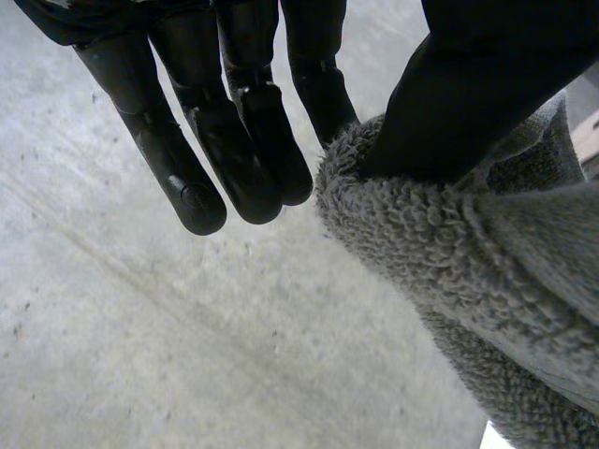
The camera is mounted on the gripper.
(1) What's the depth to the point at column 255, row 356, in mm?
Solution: 659 millimeters
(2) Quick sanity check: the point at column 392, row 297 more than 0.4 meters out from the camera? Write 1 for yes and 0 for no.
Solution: 1
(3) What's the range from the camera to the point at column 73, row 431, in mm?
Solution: 549 millimeters
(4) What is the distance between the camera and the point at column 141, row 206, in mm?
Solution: 746 millimeters
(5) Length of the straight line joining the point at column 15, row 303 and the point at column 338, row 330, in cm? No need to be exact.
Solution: 57 centimeters
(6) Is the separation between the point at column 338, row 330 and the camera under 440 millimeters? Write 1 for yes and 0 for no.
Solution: 0
